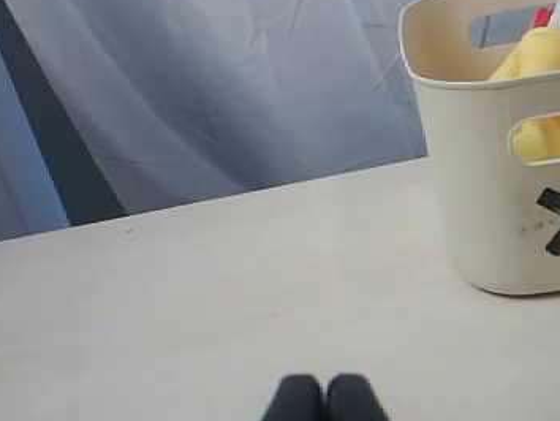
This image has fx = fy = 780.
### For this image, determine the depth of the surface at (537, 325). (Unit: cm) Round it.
roughly 45 cm

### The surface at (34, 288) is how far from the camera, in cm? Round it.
roughly 63 cm

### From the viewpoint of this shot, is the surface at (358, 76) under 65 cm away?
no

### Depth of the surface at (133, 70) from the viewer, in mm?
roughly 891 mm

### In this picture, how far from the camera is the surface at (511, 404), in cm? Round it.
roughly 39 cm

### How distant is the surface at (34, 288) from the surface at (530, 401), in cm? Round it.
roughly 40 cm

